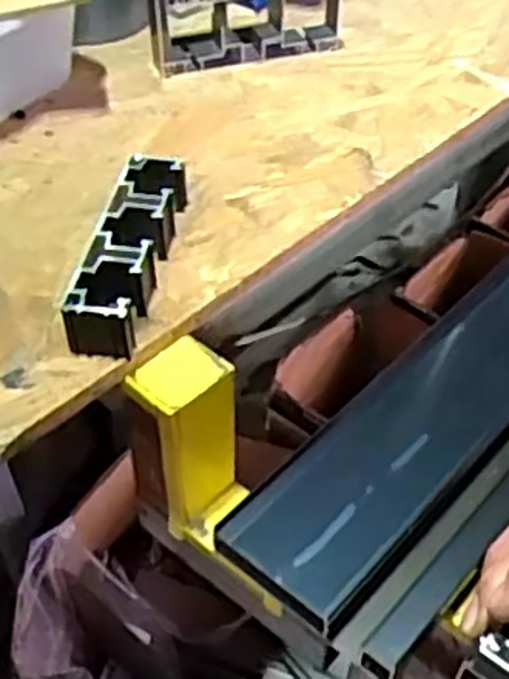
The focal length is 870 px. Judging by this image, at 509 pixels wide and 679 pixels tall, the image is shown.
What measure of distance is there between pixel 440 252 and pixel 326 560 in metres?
0.832

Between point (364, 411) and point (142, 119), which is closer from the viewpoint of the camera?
point (364, 411)

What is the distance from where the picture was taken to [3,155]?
571mm

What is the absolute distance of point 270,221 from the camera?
525 mm

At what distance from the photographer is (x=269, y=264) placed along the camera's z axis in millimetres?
503

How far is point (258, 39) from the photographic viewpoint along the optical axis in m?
0.674

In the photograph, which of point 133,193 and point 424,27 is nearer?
point 133,193

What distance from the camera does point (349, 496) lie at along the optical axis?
1.240 ft

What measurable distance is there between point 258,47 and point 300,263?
229 millimetres

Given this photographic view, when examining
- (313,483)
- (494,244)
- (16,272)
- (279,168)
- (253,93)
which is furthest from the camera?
(494,244)

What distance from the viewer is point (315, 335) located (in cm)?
103.8

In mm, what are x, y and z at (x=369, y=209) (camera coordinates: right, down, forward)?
(74, -84, 561)

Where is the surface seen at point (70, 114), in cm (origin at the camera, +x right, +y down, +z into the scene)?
(-12.5, -15.2, 61.2)

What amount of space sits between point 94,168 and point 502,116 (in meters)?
0.303

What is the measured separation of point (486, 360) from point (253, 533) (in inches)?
6.24

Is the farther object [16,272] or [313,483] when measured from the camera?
[16,272]

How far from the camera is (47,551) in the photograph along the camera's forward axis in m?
0.878

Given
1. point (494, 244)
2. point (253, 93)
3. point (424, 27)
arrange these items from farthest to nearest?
point (494, 244) > point (424, 27) > point (253, 93)

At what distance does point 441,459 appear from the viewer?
0.396m

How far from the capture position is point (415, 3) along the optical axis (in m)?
0.749

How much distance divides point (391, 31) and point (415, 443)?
0.433m

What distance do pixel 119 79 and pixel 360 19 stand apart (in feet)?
0.720

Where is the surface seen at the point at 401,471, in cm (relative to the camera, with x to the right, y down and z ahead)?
(6.7, 6.0, 38.9)
